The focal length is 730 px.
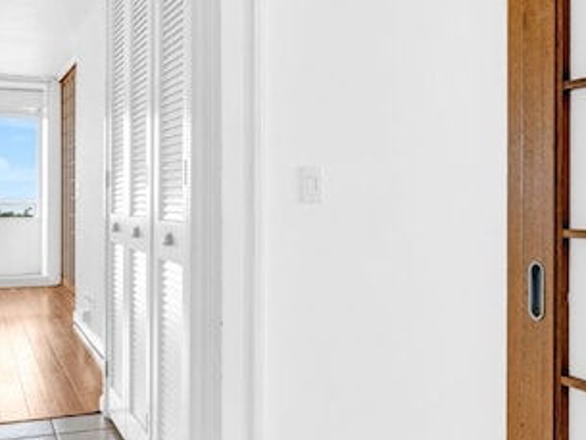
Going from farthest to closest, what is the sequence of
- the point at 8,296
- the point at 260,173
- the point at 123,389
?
the point at 8,296 → the point at 123,389 → the point at 260,173

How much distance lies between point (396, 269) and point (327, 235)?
0.28m

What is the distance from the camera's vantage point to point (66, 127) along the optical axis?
28.7ft

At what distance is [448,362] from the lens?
246 cm

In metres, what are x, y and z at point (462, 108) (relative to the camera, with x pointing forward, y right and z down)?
(2.45, 0.57, -0.38)

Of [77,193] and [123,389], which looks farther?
[77,193]

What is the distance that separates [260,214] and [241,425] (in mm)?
618

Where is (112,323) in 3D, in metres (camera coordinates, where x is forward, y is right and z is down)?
(3.63, -0.89, 0.51)

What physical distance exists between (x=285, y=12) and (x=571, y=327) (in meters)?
1.36

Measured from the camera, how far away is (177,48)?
97.7 inches

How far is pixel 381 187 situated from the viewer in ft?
7.67

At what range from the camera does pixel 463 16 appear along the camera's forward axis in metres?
2.44

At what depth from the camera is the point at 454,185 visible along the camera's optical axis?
245 centimetres

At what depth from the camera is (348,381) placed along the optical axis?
2314 mm

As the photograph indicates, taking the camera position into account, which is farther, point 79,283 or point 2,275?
point 2,275

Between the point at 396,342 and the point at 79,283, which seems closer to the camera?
the point at 396,342

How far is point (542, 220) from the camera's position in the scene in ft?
4.00

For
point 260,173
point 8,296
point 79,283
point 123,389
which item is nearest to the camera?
point 260,173

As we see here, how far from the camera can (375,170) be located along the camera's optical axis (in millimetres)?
2327

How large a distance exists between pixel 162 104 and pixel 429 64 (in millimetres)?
961

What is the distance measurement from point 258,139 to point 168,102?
591 millimetres

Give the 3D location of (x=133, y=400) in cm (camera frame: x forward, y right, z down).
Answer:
(319, -69, 78)

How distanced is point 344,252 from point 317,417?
1.70 ft
